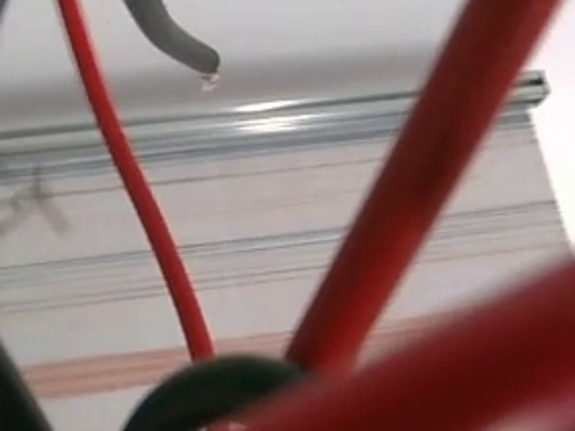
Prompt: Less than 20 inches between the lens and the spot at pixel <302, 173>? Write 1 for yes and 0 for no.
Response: 0

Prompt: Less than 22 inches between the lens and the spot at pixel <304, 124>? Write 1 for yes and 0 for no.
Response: 0

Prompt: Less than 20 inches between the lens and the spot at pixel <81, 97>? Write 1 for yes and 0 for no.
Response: 0

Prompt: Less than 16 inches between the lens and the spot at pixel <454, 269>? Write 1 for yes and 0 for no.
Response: 0

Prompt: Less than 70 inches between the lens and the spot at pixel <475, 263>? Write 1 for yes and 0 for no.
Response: 1

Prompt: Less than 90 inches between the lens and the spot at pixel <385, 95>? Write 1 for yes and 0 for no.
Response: 1

